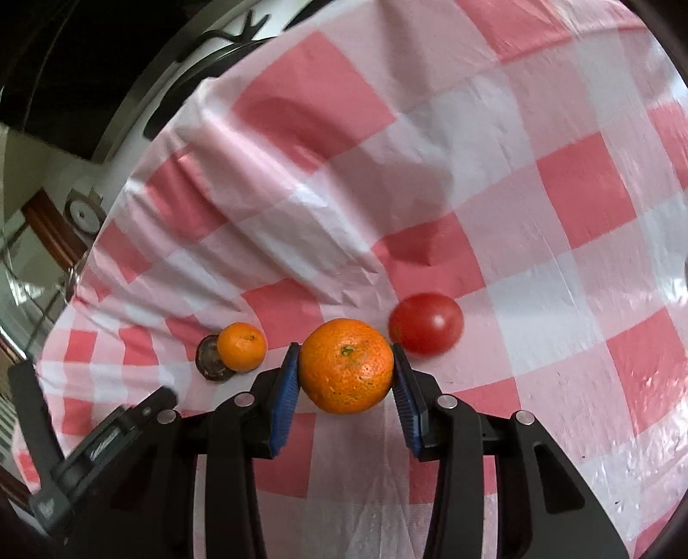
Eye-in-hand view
> I'd like the distance from the camera to the dark round fruit at (210, 364).
around 0.196 m
> I'd like the distance from the camera to the smaller orange at (242, 346).
around 0.178 m
> I'd like the distance from the camera to the spot at (526, 138).
around 0.091 m
> I'd like the distance from the camera to the red tomato at (426, 323).
around 0.113 m
> I'd like the distance from the camera to the spot at (384, 369).
around 0.098 m
> I'd like the distance from the camera to the spot at (282, 279).
around 0.174 m
> Looking at this photo, what's the depth of the spot at (336, 139)?
around 0.104 m
